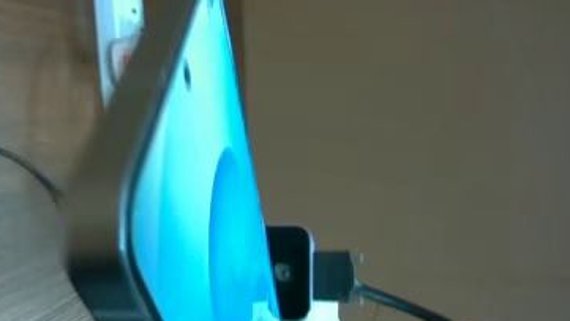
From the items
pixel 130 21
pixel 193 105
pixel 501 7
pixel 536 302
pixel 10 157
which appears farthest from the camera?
pixel 536 302

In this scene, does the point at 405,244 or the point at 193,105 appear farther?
the point at 405,244

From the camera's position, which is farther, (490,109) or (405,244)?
(405,244)

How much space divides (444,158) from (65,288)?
2.006 feet

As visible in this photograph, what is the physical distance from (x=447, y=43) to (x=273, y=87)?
0.28 meters

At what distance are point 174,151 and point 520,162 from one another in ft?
2.73

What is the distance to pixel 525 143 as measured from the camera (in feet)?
2.68

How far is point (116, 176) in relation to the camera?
0.190 ft

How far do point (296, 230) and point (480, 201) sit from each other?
27.00 inches

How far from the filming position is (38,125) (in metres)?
0.42

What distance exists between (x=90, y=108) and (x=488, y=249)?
656mm

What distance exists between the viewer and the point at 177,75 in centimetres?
7.5

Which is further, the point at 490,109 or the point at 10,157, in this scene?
the point at 490,109

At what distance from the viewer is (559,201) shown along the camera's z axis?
32.20 inches

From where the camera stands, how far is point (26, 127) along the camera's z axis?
0.40 metres

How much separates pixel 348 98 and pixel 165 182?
0.81 metres

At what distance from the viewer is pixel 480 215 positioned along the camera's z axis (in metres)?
0.85

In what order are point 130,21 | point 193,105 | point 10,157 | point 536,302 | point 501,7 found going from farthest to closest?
point 536,302
point 501,7
point 130,21
point 10,157
point 193,105

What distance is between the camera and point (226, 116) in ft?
0.35

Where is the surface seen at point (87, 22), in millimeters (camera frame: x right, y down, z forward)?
(-192, -134, 483)

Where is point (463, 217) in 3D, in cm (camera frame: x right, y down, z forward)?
(27.7, 9.2, 85.5)

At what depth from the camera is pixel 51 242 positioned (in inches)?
17.05

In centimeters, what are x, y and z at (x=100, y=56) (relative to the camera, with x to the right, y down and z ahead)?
(-18.5, -10.5, 49.8)
